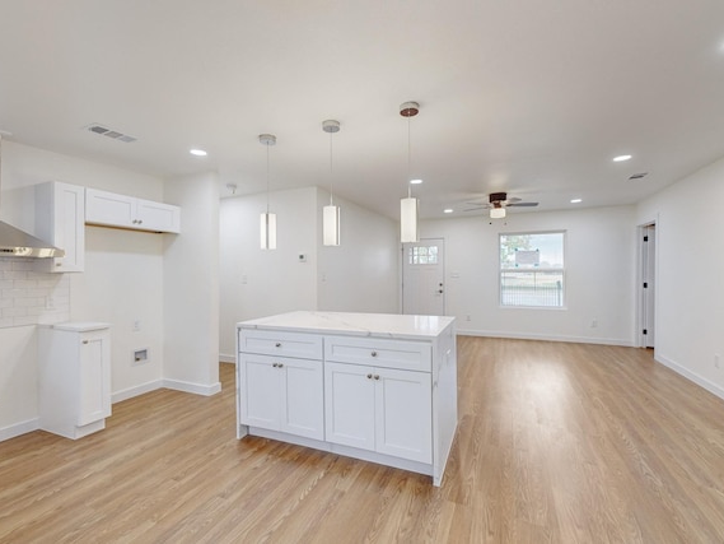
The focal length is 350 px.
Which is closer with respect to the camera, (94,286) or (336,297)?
(94,286)

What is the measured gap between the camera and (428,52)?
1.87 meters

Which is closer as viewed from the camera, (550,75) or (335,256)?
(550,75)

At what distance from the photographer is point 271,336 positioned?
8.92 ft

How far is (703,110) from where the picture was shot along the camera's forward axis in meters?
2.58

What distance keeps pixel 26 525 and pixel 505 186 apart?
544cm

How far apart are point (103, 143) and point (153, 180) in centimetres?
108

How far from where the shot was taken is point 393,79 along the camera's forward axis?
2.13 meters

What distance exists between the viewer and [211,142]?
10.2ft

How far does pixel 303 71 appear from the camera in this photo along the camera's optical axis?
6.70 feet

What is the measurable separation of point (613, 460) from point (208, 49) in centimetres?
367

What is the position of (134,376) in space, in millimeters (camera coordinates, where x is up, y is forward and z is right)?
(-1167, 3885, -2552)

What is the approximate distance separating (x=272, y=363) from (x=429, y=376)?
48.2 inches

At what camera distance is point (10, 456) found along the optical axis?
261cm

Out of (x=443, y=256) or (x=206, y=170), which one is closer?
(x=206, y=170)

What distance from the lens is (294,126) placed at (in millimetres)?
2805

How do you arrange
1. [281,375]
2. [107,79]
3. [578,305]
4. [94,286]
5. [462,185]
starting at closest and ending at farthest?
[107,79], [281,375], [94,286], [462,185], [578,305]

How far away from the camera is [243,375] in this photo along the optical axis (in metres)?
2.83

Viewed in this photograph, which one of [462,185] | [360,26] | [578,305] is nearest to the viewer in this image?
[360,26]

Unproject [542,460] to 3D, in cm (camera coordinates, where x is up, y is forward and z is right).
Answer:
(-134, 250, 128)

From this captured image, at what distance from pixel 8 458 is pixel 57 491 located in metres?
0.84

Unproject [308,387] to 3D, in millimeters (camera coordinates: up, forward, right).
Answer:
(-862, 2600, -400)

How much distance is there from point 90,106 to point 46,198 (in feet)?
3.66
